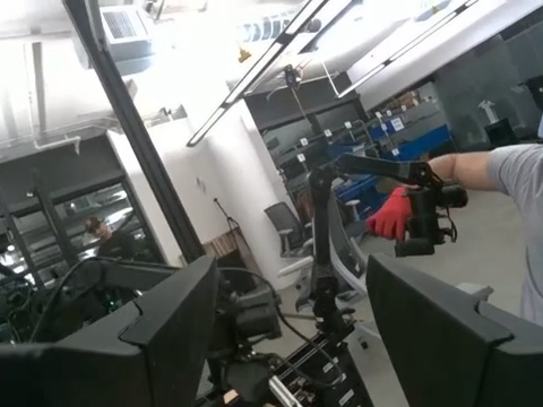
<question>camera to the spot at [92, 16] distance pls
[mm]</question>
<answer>774mm.</answer>
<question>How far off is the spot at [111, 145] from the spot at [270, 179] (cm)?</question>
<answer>194.0cm.</answer>
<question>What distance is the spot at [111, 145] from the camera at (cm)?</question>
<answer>430.4cm.</answer>
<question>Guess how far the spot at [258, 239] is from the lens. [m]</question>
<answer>4.376m.</answer>
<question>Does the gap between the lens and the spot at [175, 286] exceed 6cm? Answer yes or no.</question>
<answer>Yes.</answer>
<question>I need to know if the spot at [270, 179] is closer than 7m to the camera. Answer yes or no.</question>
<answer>Yes.</answer>
